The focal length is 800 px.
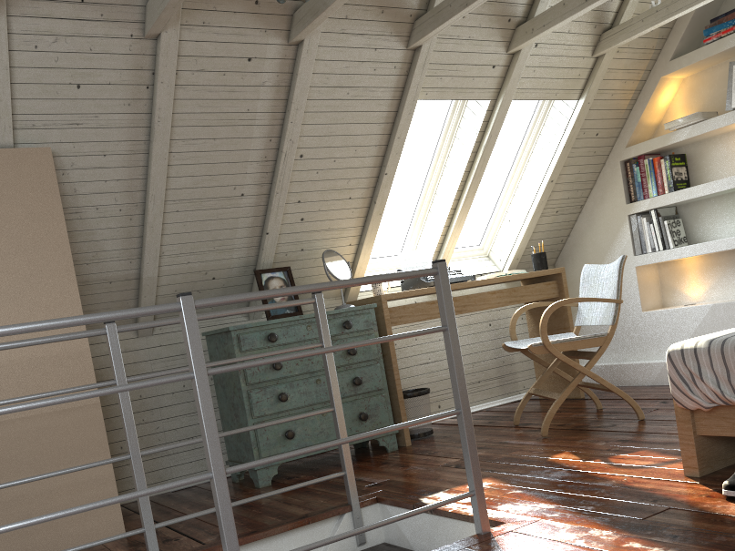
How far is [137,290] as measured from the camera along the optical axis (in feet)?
12.9

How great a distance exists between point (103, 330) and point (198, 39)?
129cm

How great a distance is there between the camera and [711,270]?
4714mm

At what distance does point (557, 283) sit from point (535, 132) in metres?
0.91

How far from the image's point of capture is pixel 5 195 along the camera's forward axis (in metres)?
3.08

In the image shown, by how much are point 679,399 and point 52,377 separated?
2.27 meters

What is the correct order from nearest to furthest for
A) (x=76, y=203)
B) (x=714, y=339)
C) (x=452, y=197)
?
(x=714, y=339) < (x=76, y=203) < (x=452, y=197)

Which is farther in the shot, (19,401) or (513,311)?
(513,311)

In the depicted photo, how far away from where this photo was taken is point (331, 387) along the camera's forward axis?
3.01 metres

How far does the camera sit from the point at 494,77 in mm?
4168

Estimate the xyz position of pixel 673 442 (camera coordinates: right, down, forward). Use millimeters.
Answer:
(1224, 663, 3111)

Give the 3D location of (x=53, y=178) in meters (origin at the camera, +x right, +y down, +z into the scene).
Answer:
(-1.20, -0.37, 3.18)

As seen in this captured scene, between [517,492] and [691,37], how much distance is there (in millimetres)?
3059

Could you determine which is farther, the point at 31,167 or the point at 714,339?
the point at 31,167

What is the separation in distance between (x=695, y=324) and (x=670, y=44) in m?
1.58

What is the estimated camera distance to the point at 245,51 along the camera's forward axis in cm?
341

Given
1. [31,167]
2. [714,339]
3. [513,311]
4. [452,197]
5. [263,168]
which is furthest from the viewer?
[513,311]

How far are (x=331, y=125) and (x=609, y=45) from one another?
1.58 metres

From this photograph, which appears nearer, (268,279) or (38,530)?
(38,530)

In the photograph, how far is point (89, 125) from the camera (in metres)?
3.29

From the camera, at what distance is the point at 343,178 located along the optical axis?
4112 mm

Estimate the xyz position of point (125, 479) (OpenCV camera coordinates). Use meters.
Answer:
(-1.20, 1.01, 3.92)

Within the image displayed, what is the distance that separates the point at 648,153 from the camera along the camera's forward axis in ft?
15.9
